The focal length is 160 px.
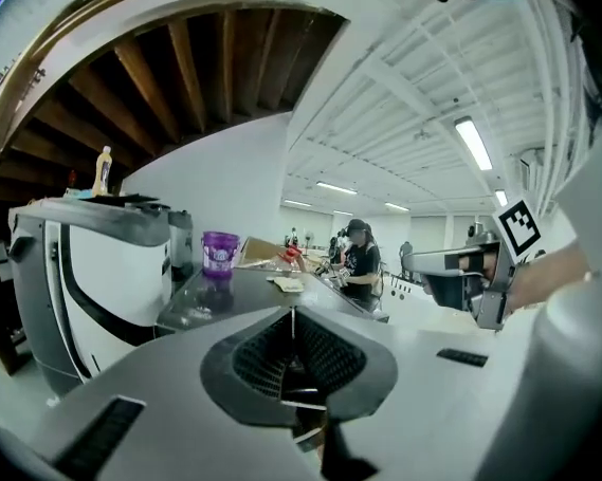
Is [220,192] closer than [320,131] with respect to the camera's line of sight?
Yes

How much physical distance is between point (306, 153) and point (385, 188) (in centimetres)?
251.9

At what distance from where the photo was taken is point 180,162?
1.23 metres

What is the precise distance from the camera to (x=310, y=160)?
10.286ft

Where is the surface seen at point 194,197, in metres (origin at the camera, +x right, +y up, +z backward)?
(-1.038, 0.414, -1.335)

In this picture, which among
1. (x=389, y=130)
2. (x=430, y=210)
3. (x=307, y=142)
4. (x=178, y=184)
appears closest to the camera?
(x=178, y=184)

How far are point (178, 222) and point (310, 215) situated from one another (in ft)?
17.39

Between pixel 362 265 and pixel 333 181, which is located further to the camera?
pixel 333 181

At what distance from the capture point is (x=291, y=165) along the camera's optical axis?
11.631 ft

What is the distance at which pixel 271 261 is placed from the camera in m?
1.06

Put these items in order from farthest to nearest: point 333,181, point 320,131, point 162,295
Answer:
point 333,181
point 320,131
point 162,295

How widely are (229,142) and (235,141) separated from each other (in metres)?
0.07

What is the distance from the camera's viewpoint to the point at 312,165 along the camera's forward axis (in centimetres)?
340.0

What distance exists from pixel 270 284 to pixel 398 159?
3.10 m

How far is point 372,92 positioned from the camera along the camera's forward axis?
1.20m

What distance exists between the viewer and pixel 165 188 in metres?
1.20

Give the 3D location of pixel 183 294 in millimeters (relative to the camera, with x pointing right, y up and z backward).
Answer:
(-344, -165, -396)

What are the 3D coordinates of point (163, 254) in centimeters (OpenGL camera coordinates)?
(-54.9, -6.4, -51.8)

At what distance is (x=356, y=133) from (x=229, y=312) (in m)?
2.61

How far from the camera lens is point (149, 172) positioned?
3.640 feet

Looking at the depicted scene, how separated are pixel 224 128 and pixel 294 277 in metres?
1.64

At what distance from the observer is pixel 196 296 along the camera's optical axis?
40.8 cm

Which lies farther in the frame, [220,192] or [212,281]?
[220,192]
